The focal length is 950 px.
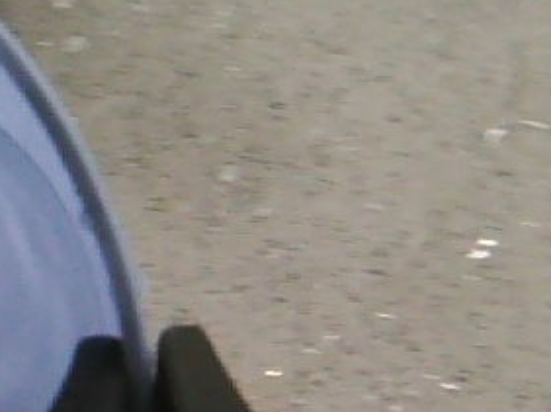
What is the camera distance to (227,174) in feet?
1.12

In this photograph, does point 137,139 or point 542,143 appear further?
point 137,139

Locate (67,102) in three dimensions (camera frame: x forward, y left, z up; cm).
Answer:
(36.0, 8.0, 4.0)

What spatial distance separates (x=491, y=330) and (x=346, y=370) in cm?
4.8

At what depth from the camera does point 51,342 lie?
0.15 m

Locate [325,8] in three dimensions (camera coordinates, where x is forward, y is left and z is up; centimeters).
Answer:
(34.0, -1.8, 7.0)

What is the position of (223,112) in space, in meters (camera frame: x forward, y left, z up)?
(0.344, 0.018, 0.034)

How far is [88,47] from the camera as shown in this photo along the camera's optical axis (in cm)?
35.8

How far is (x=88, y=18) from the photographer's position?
1.178ft

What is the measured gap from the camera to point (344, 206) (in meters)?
0.33

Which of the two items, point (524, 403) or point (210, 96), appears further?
point (210, 96)

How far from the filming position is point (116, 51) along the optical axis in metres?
0.35

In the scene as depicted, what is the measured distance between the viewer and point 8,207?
148mm

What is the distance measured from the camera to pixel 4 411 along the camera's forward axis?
0.511 ft

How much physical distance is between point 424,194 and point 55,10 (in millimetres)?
156

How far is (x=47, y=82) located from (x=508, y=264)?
173 mm

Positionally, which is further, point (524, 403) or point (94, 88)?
point (94, 88)

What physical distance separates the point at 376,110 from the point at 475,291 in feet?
0.22

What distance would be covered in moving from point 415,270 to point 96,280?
18.6cm

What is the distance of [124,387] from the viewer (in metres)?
0.10
